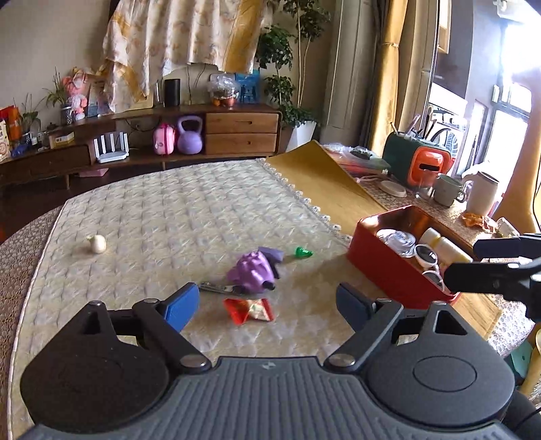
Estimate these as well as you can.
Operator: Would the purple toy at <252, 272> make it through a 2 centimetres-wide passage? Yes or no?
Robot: No.
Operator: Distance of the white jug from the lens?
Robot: 53 centimetres.
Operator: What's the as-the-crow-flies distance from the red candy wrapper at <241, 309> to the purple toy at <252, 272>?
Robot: 4 centimetres.
